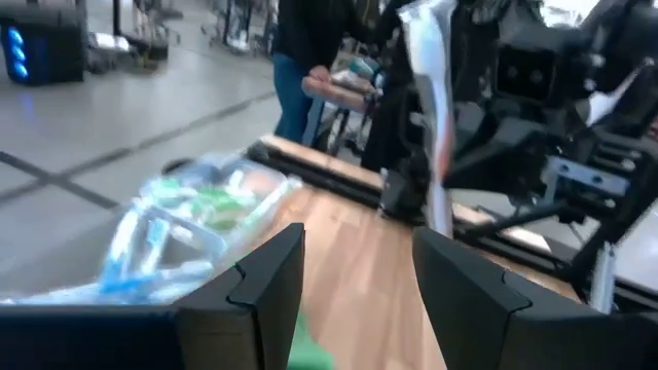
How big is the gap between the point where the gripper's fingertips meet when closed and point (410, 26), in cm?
13.3

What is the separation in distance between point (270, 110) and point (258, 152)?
10.853ft

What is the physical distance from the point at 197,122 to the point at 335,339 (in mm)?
2998

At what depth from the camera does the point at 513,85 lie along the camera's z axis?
10.30 inches

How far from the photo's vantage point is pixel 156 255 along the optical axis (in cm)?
36.9

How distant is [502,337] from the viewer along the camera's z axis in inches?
2.39

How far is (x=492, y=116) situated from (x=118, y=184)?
2.195m

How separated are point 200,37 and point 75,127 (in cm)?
386.9

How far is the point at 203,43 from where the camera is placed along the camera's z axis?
5.493m

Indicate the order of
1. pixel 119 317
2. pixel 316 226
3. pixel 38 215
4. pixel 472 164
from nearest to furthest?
pixel 119 317 → pixel 472 164 → pixel 316 226 → pixel 38 215

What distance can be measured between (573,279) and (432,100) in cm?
70.4

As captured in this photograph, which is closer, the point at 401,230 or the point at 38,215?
the point at 401,230

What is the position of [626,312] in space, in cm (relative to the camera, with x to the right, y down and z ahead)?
(62.4, 26.4, 69.5)

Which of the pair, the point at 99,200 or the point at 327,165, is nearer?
the point at 327,165

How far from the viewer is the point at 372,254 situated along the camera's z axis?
591 millimetres

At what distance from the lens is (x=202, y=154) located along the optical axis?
8.368ft

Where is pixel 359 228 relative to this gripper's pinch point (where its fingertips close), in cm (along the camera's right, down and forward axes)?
(4.5, 6.1, 53.9)

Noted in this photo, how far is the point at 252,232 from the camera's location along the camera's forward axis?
1.687 ft

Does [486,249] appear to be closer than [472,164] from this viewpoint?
No

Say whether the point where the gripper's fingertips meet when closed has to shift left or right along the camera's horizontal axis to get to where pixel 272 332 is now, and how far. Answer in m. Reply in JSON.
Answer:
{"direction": "left", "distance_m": 0.022}

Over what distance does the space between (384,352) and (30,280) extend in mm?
386

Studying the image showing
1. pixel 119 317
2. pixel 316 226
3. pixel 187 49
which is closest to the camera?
pixel 119 317

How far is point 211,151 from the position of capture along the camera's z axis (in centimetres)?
264.2

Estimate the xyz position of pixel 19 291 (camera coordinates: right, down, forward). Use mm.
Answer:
(-284, 95, 301)

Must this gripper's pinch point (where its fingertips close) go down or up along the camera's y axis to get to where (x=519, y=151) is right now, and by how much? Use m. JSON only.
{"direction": "up", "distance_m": 0.045}

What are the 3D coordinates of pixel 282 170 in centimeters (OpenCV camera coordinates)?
(-11.0, -4.0, 75.1)

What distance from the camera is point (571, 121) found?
27.7 centimetres
